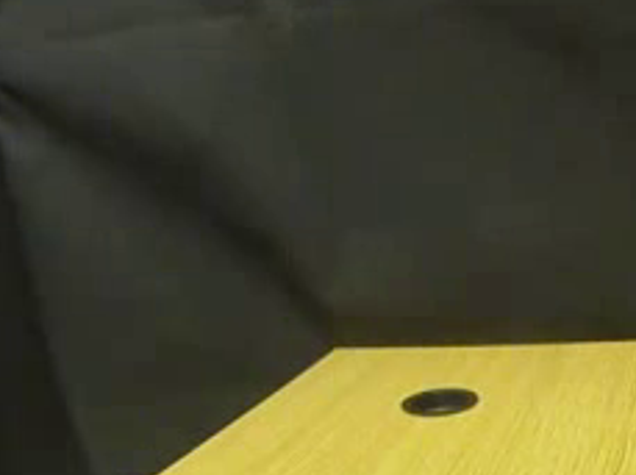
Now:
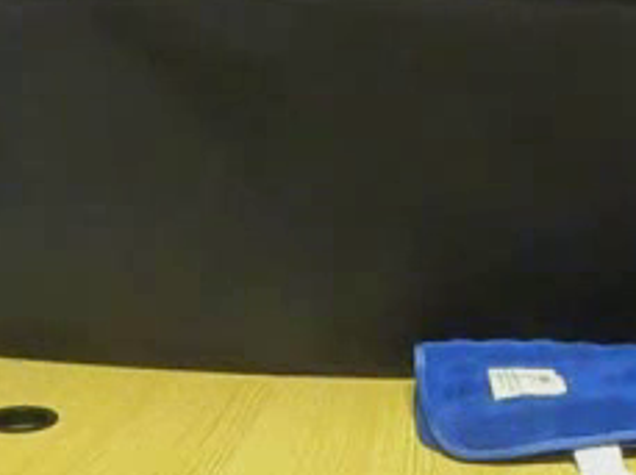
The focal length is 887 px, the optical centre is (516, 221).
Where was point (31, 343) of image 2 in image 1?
[422, 329]
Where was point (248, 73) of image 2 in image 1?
out of view
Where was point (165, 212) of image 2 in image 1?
[564, 188]
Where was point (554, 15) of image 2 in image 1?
out of view
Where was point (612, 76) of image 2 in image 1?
out of view
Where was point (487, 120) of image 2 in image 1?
out of view
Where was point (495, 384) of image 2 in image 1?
out of view
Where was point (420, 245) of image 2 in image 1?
out of view
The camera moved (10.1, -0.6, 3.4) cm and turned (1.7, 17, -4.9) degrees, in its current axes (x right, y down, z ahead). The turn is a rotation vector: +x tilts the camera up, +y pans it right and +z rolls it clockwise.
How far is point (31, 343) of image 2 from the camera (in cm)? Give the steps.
Match in image 1: (422, 329)
Lens distortion: too large to triangulate
Depth: about 65.0 cm
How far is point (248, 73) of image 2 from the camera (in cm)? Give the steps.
Match in image 1: out of view, so can't triangulate
Depth: about 61.1 cm
